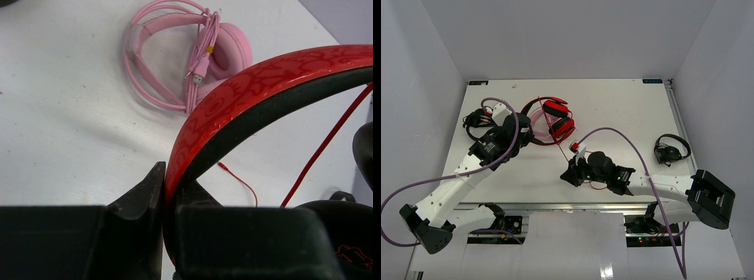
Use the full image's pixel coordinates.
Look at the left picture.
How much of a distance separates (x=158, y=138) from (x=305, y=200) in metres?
0.42

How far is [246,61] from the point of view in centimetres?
36.3

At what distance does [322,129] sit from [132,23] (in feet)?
1.77

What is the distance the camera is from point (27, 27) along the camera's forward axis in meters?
0.32

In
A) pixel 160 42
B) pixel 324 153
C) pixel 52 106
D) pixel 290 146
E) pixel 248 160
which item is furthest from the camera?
pixel 324 153

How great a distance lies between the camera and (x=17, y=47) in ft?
1.02

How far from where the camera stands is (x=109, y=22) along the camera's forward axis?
0.36 meters

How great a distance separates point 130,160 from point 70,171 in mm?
91

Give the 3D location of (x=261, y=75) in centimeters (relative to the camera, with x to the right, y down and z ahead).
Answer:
(2.9, -2.4, 8.3)

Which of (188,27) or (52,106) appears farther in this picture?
(188,27)

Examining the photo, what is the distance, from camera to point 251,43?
497 millimetres

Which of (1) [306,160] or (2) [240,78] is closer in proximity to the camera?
(2) [240,78]

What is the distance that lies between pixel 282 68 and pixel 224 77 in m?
0.34

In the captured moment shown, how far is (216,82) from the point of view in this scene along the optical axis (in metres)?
0.34

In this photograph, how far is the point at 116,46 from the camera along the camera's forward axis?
1.215 feet

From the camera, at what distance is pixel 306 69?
0.08 m

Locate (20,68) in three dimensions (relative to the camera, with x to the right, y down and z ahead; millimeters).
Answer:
(-224, -102, 314)
